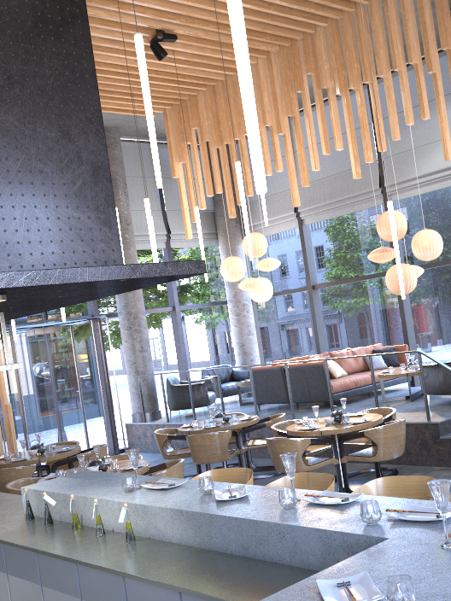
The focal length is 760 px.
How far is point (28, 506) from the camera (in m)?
4.859
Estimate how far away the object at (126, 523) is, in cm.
399.6
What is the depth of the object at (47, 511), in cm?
467.5
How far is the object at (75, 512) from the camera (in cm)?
446.7
